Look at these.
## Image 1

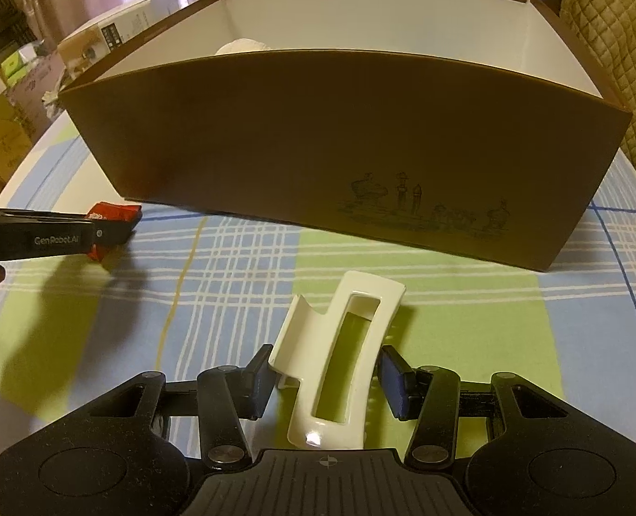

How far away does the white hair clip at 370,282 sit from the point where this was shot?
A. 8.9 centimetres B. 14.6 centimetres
B. 14.6 centimetres
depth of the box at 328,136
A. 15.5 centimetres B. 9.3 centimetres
A. 15.5 centimetres
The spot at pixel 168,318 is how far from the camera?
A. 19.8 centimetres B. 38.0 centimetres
A. 19.8 centimetres
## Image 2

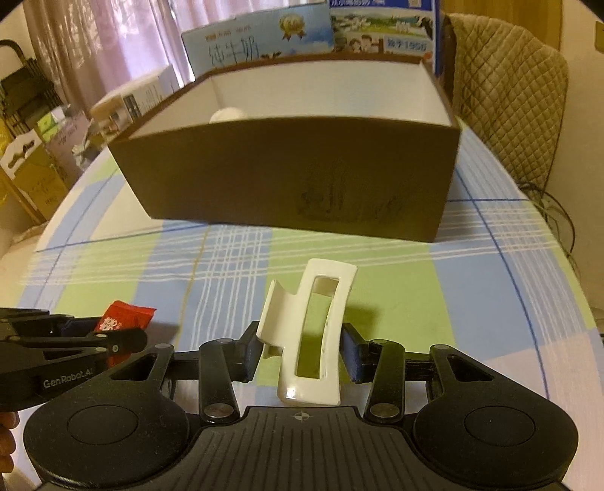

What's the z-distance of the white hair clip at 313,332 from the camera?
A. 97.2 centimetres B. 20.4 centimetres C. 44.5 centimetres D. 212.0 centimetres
B. 20.4 centimetres
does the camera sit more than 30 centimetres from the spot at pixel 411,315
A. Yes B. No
B. No
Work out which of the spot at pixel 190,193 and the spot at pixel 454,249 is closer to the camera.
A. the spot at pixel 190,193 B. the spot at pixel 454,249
B. the spot at pixel 454,249
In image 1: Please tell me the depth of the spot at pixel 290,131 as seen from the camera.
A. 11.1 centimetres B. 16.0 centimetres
B. 16.0 centimetres
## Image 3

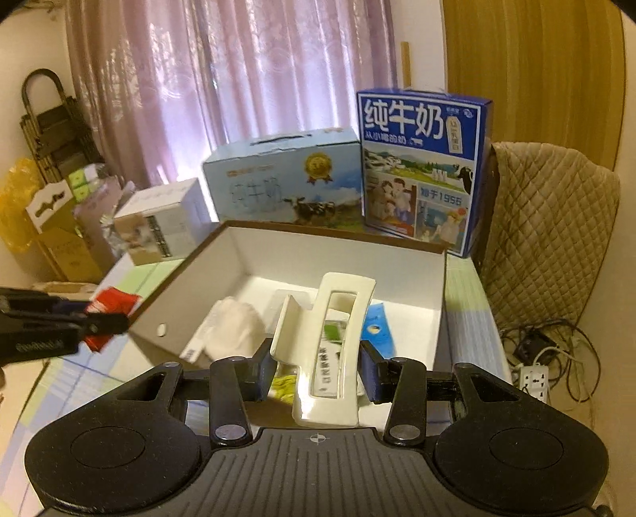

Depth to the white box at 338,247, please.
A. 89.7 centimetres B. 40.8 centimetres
B. 40.8 centimetres
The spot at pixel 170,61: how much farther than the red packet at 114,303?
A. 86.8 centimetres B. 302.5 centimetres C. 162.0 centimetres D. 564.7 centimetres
A. 86.8 centimetres
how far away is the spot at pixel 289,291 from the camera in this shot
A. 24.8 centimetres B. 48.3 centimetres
B. 48.3 centimetres
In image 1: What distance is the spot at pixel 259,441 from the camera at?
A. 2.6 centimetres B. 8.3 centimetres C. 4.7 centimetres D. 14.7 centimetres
D. 14.7 centimetres
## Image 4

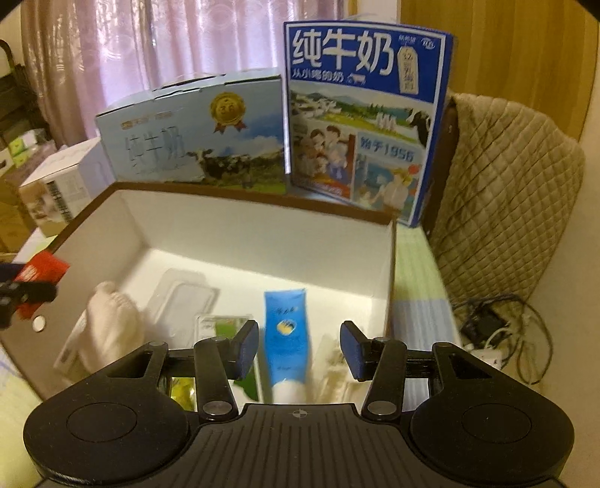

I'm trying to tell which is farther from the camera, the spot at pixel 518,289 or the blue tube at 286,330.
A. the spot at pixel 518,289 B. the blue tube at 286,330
A. the spot at pixel 518,289
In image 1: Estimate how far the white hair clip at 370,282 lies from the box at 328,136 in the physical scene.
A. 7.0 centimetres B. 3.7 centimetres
A. 7.0 centimetres
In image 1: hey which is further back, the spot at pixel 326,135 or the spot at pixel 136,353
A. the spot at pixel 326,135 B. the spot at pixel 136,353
B. the spot at pixel 136,353
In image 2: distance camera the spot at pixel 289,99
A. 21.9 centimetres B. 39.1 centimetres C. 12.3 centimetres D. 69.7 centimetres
B. 39.1 centimetres
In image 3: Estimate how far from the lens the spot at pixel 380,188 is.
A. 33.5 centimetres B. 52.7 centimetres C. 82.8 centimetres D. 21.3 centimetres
B. 52.7 centimetres
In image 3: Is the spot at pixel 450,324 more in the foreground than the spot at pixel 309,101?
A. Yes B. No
A. Yes
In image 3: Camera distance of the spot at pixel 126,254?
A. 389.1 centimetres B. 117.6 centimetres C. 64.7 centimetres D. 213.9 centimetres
C. 64.7 centimetres
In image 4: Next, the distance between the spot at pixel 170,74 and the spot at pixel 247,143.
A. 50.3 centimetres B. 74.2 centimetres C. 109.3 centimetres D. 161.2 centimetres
C. 109.3 centimetres
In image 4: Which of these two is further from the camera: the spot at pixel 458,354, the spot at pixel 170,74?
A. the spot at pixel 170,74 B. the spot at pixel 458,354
A. the spot at pixel 170,74
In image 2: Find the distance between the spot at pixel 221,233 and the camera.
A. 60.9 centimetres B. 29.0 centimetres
B. 29.0 centimetres
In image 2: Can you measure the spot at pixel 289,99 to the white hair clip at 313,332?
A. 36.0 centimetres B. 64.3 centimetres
A. 36.0 centimetres
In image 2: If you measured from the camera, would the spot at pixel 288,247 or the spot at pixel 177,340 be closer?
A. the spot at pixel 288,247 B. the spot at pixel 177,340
B. the spot at pixel 177,340
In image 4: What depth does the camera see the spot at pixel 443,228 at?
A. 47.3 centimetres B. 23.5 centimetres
A. 47.3 centimetres
